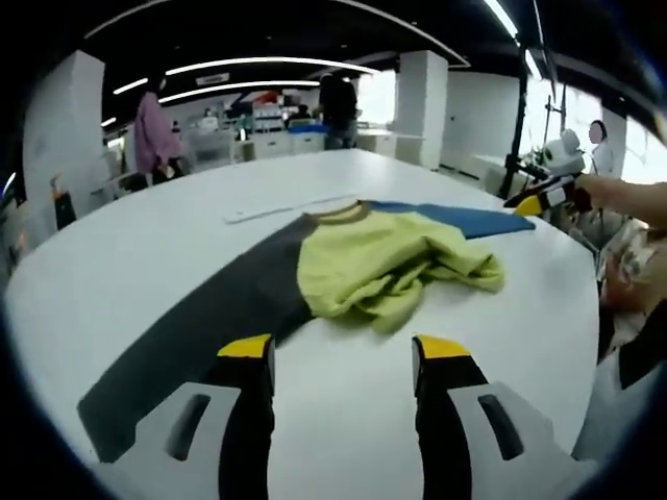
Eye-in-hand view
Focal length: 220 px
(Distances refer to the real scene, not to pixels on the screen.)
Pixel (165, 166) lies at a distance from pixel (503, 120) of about 199.4in.
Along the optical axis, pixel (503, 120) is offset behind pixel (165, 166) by 69.4in.
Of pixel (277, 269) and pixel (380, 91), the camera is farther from pixel (380, 91).
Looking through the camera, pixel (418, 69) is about 119.2in away.
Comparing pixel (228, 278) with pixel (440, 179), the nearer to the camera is pixel (228, 278).
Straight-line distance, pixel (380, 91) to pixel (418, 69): 50.2in.
